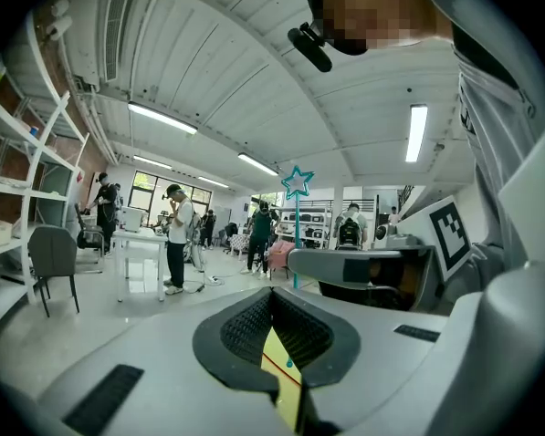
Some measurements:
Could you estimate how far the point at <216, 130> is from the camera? 2.59 m
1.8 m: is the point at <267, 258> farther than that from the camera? Yep
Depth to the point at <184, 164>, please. 3.88 m
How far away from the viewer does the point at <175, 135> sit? 2.66 m
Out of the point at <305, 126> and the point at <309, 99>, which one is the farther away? The point at <305, 126>
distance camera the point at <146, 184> 4.40 m
